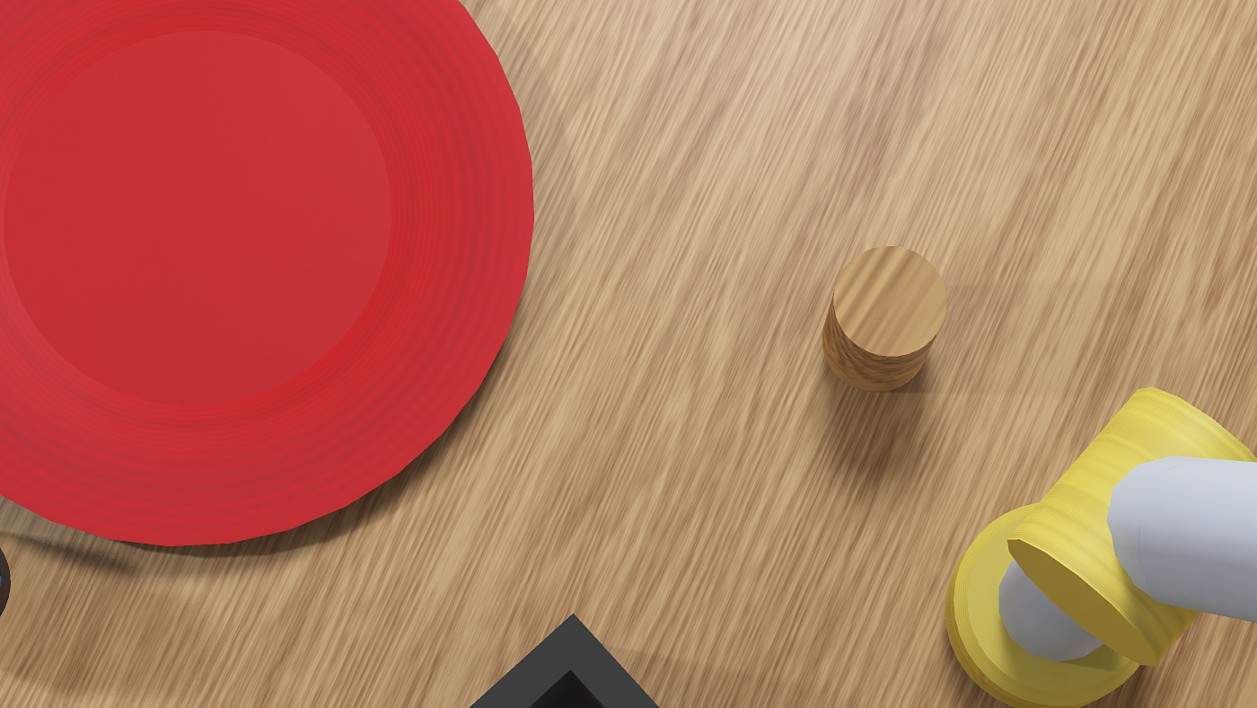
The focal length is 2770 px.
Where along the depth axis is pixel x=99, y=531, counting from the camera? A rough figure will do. Roughly 37 inches.
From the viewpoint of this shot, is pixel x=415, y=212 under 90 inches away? Yes.
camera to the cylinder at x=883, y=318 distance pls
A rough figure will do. Roughly 36 inches.
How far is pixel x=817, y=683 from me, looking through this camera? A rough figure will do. Roughly 37 inches.
